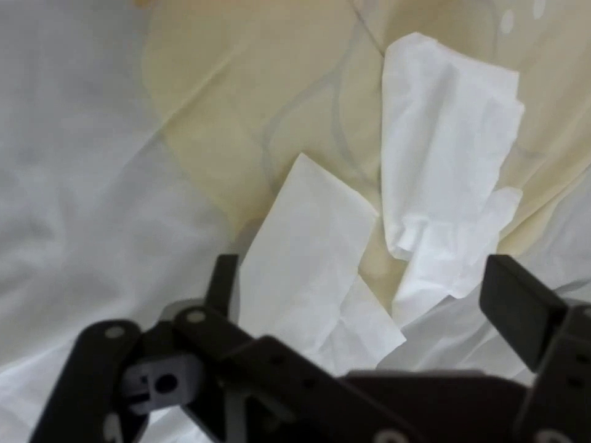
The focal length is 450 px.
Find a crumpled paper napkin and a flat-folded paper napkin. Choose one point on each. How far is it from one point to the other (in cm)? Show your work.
Crumpled paper napkin: at (446, 154), depth ≈ 23.2 cm
Flat-folded paper napkin: at (307, 251), depth ≈ 23.6 cm
Gap across the image ≈ 8.7 cm
Depth gap = 23.6 - 23.2 = 0.4 cm
Total distance = √(gap across the image² + depth gap²) = √(8.7² + 0.4²) = 8.7 cm
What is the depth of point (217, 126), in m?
0.21
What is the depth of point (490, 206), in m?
0.27
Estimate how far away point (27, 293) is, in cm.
19.3
